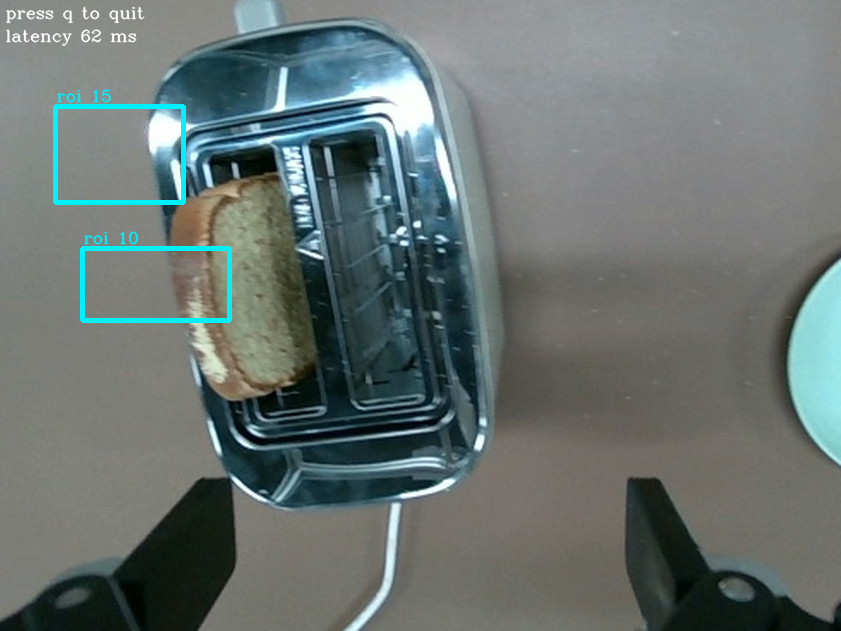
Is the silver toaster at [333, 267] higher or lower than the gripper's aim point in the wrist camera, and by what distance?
up by 33 millimeters
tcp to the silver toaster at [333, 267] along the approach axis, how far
176 millimeters
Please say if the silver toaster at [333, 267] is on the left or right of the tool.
left
